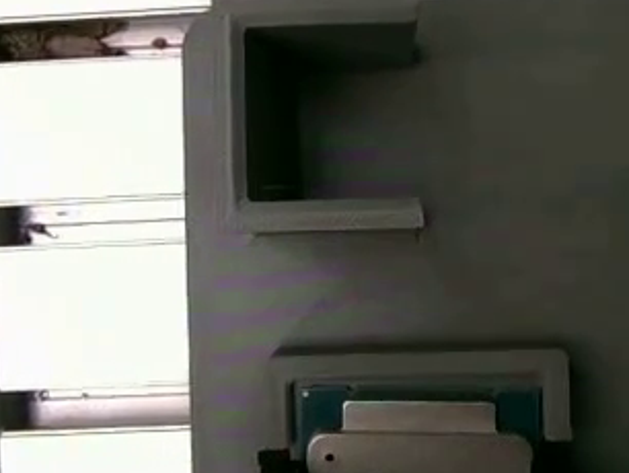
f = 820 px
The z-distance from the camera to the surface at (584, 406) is 163 millimetres.
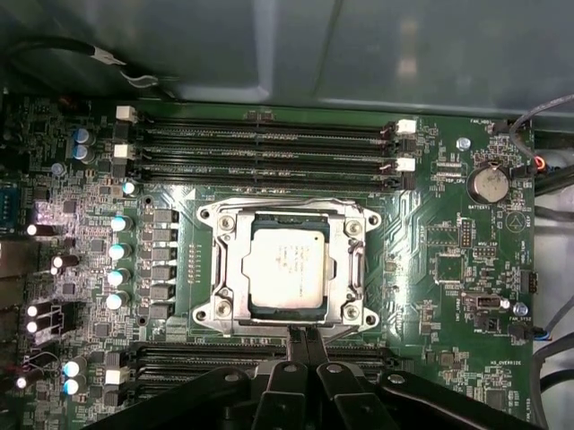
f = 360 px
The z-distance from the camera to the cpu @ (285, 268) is 194 millimetres.
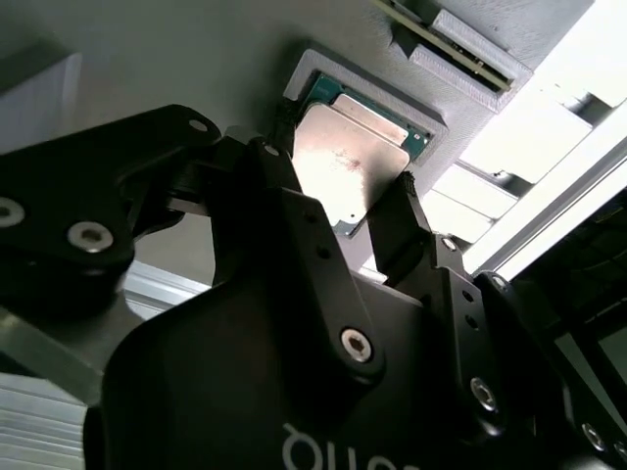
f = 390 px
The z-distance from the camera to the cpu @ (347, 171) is 149 millimetres.
